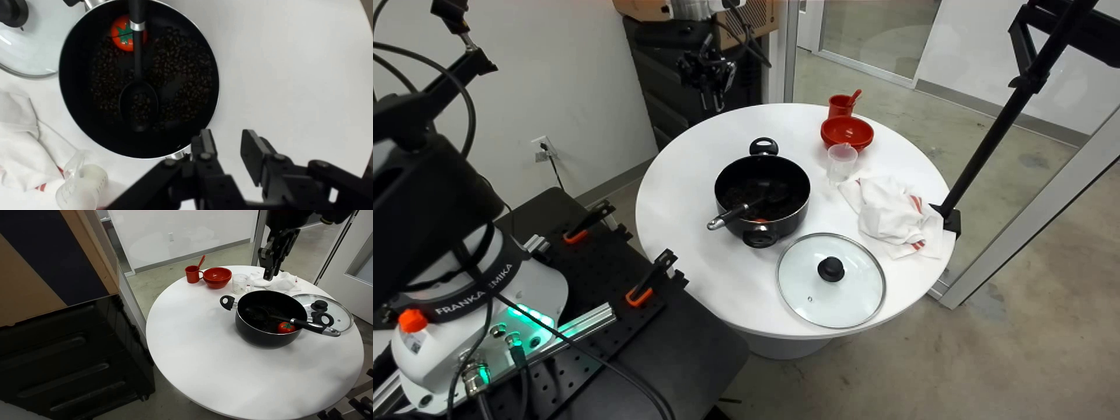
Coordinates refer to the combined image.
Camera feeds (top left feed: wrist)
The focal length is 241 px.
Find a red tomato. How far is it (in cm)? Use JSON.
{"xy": [124, 32], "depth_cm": 38.9}
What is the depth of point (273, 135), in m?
0.489
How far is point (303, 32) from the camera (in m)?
0.419
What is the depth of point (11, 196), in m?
0.605
